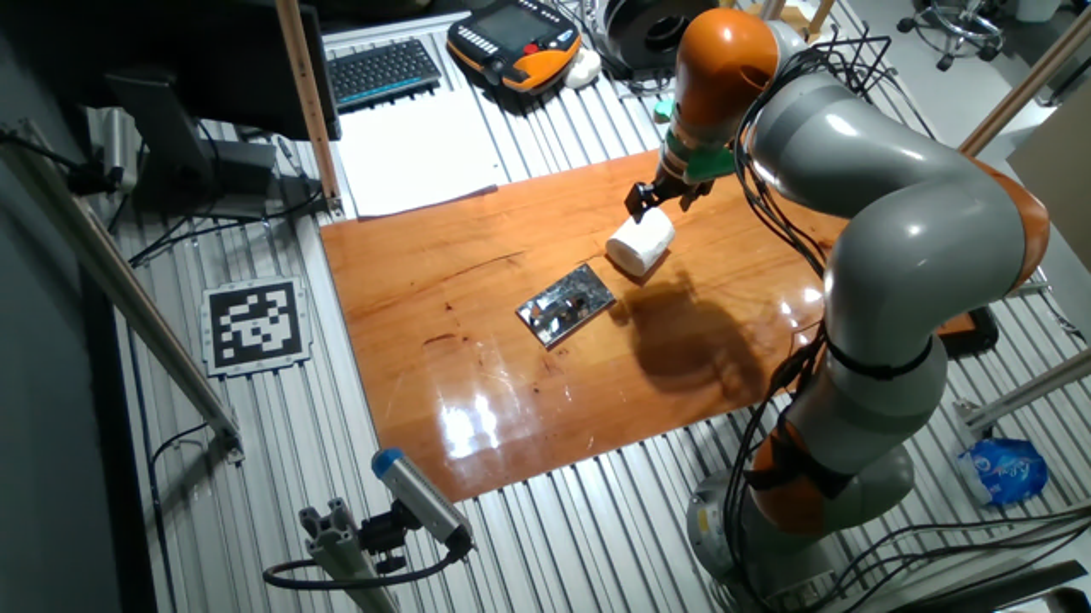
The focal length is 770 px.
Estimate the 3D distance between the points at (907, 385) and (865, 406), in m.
0.057
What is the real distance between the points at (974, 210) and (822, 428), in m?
0.305
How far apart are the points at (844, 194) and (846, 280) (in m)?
0.146
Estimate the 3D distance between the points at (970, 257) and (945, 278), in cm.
2.9
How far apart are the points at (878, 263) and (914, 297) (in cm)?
4.4
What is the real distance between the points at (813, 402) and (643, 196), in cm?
46.2
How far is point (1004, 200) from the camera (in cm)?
71.6
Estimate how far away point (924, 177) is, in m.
0.775
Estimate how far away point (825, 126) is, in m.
0.824
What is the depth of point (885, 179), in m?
0.808
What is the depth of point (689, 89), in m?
1.012
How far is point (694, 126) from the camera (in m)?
1.065
